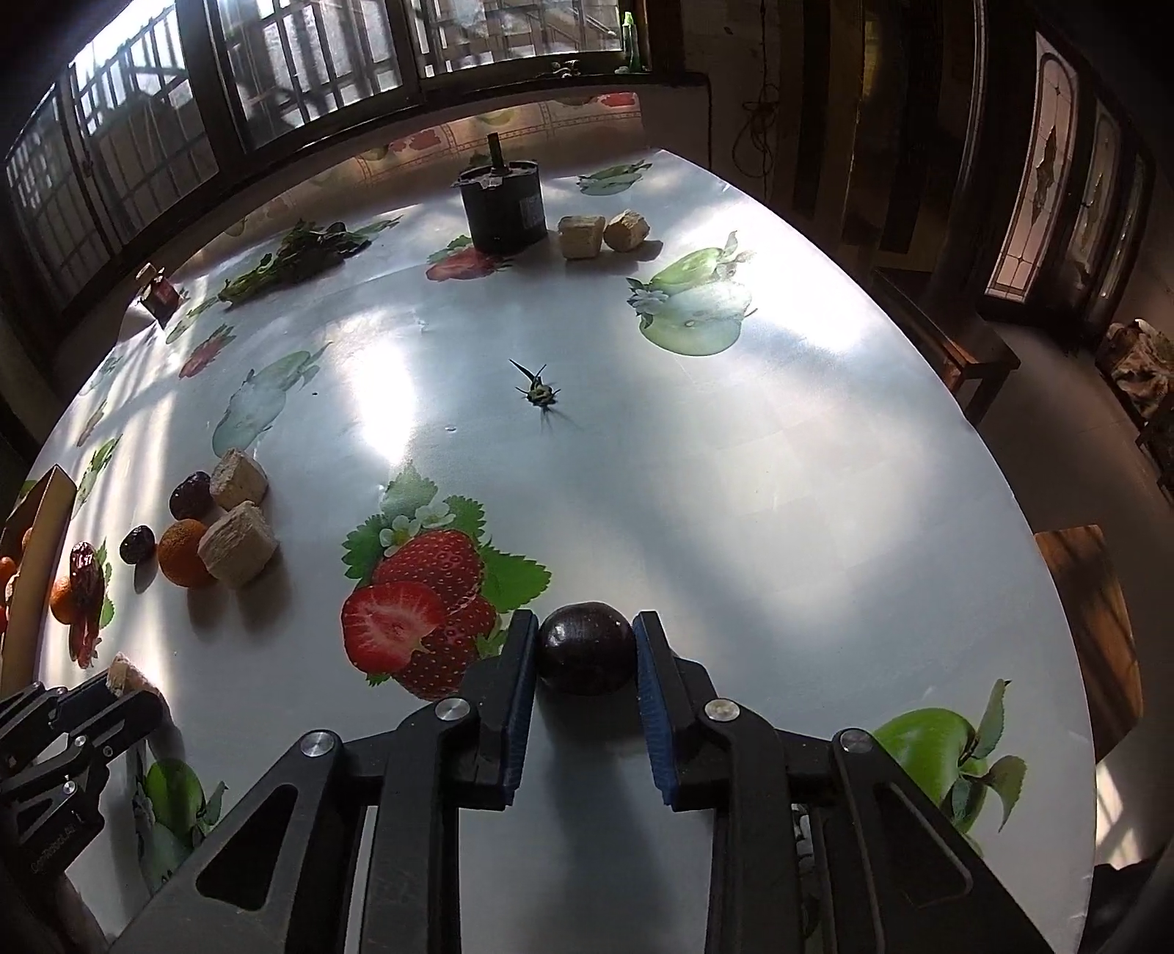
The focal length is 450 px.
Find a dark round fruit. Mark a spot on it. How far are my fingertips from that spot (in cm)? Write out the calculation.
Where the fingertips would meet: pixel (584, 631), depth ≈ 12.9 cm
Dark round fruit: pixel (587, 648), depth ≈ 10.7 cm
Forward = object depth − fingertip depth = 10.7 − 12.9 = -2.2 cm
Right of the fingertips ≈ 0.1 cm
Down from the fingertips ≈ -0.2 cm
Total distance = √(forward² + right² + down²) = √((-2.2)² + 0.1² + (-0.2)²) = 2.2 cm
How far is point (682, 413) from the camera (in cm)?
17.3
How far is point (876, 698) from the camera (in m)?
0.100
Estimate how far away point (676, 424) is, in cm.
17.1
